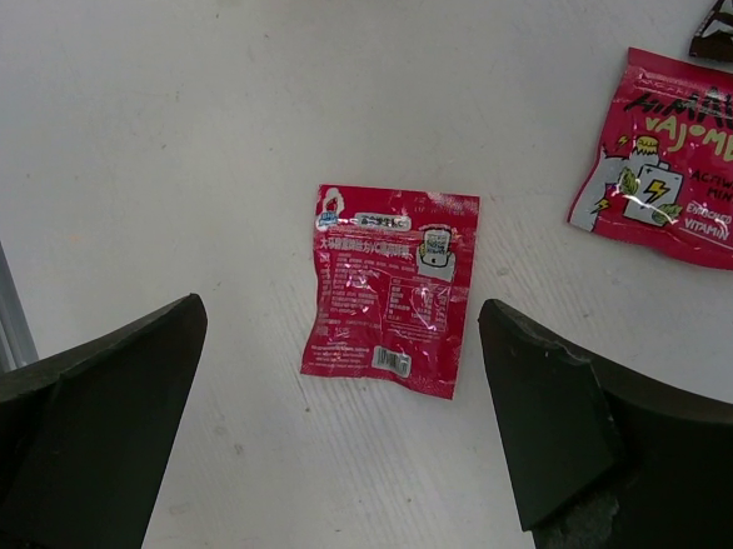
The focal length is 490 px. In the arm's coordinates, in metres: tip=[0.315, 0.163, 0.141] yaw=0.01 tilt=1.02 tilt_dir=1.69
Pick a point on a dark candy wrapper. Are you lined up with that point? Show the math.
Dark candy wrapper: at (729, 33)
Spot straight below the gripper: (387, 314)
Error right in the image ≈ 0.170 m
Error up in the image ≈ 0.138 m
Image right, in the arm's axes = (cos(yaw), sin(yaw)) = (cos(0.01), sin(0.01)) = (1.000, 0.010)
Image up, in the arm's axes = (-sin(yaw), cos(yaw)) = (-0.010, 1.000)
Move = error right * image right + error up * image up = 0.170 * (1.000, 0.010) + 0.138 * (-0.010, 1.000) = (0.169, 0.140) m
New position = tip + move = (0.315, 0.163) + (0.169, 0.140) = (0.484, 0.303) m
Distance to move = sqrt(0.169^2 + 0.140^2) = 0.219 m
Lined up (within 0.02 m)? 0.219 >= 0.02, so no
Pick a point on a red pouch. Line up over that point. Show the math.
Red pouch: at (393, 249)
Spot straight below the gripper: (387, 314)
Error right in the image ≈ 0.003 m
Error up in the image ≈ 0.036 m
Image right, in the arm's axes = (cos(yaw), sin(yaw)) = (cos(0.01), sin(0.01)) = (1.000, 0.010)
Image up, in the arm's axes = (-sin(yaw), cos(yaw)) = (-0.010, 1.000)
Move = error right * image right + error up * image up = 0.003 * (1.000, 0.010) + 0.036 * (-0.010, 1.000) = (0.003, 0.036) m
New position = tip + move = (0.315, 0.163) + (0.003, 0.036) = (0.318, 0.199) m
Distance to move = sqrt(0.003^2 + 0.036^2) = 0.036 m
Lined up before moving (within 0.02 m)? 0.036 >= 0.02, so no
